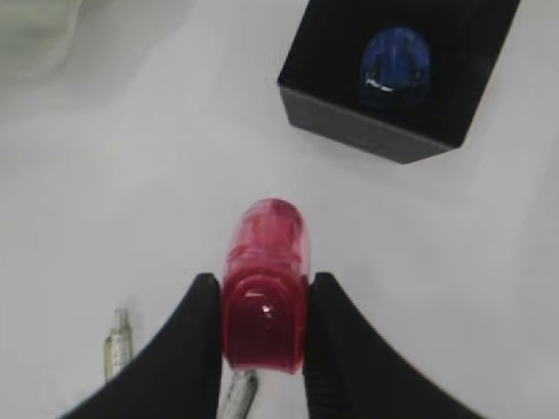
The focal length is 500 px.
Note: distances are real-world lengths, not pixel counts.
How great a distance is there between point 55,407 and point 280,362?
0.250 meters

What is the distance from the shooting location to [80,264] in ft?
0.997

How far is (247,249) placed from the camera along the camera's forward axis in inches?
4.43

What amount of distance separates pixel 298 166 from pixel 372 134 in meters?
0.080

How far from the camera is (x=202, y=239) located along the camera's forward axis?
29.6 cm

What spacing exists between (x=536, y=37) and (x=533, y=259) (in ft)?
0.396

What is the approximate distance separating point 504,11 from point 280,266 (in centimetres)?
13.1

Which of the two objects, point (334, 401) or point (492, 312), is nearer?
point (334, 401)

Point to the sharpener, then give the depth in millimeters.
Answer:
(266, 284), 107 millimeters

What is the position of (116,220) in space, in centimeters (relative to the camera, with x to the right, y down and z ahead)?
(-9.8, 0.7, 30.1)

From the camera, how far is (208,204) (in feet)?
0.968

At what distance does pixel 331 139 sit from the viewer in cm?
28.8

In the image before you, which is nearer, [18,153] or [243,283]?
[243,283]

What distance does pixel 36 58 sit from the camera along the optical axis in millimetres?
299

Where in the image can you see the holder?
(346, 121)

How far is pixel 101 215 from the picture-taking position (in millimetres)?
301

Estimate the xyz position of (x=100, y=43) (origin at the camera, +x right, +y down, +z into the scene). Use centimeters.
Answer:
(-10.7, -9.9, 29.5)

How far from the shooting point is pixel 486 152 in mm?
281

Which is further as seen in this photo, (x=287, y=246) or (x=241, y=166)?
(x=241, y=166)
